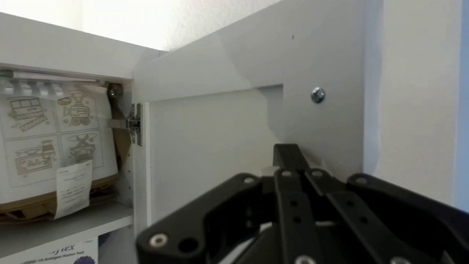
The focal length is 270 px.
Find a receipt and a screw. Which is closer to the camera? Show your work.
Receipt: at (74, 189), depth ≈ 42.3 cm
Screw: at (318, 95), depth ≈ 16.8 cm
Comparison: 16.8 < 42.3
Answer: screw
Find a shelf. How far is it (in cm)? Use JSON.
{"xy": [110, 224], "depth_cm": 42.4}
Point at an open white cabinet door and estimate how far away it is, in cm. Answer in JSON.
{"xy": [205, 136], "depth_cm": 28.4}
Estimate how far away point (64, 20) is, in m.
0.648
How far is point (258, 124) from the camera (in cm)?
22.4
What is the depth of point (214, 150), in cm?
27.4
